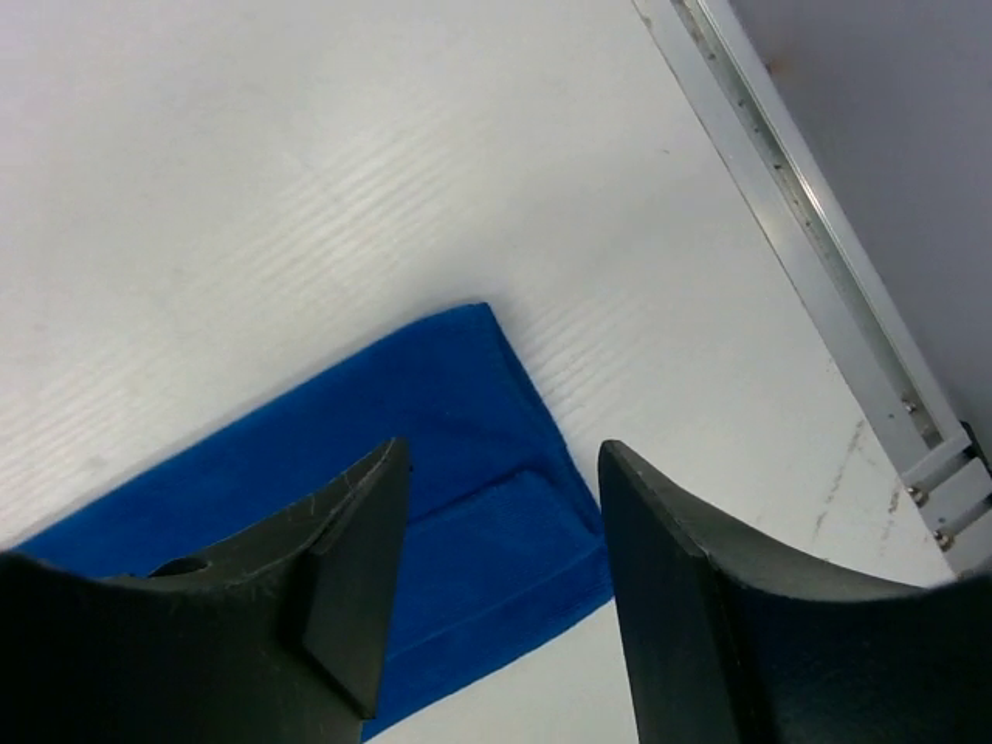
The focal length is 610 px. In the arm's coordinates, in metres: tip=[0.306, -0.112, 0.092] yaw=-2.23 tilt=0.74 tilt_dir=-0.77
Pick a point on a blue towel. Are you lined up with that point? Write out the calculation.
Blue towel: at (504, 569)
Going straight down, the gripper lands at: (484, 404)
Offset right in the image ≈ 0.008 m
Offset up in the image ≈ -0.064 m
Image right, in the arm's axes = (cos(yaw), sin(yaw)) = (cos(-2.23), sin(-2.23)) = (-0.612, -0.790)
Image up, in the arm's axes = (-sin(yaw), cos(yaw)) = (0.790, -0.612)
Move = offset right × image right + offset up × image up = 0.008 × (-0.612, -0.790) + (-0.064) × (0.790, -0.612) = (-0.055, 0.033) m
New position = tip + move = (0.306, -0.112) + (-0.055, 0.033) = (0.251, -0.079) m
Length of the move = √((-0.055)² + 0.033²) = 0.064 m
Lined up (within 0.02 m)? 0.064 ≥ 0.02, so no
